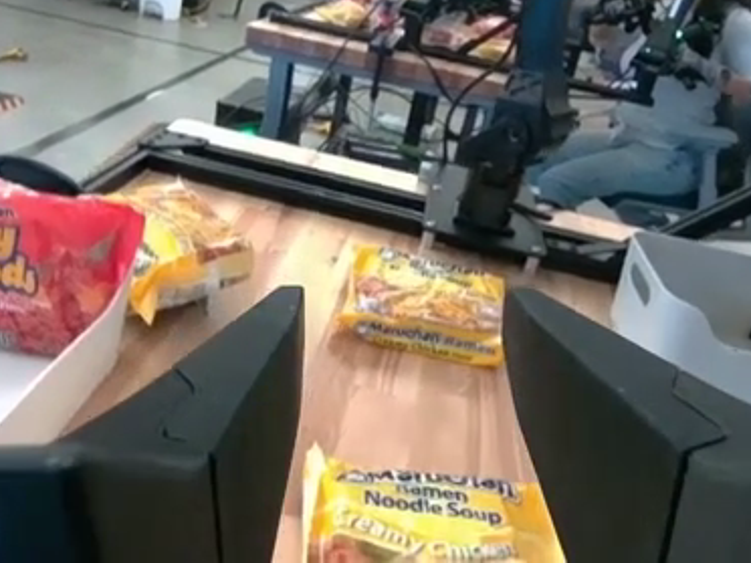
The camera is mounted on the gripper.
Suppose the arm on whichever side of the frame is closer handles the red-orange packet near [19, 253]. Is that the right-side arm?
no

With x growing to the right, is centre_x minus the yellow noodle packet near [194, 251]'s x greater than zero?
yes

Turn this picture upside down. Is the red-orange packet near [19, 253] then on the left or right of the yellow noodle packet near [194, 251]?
right

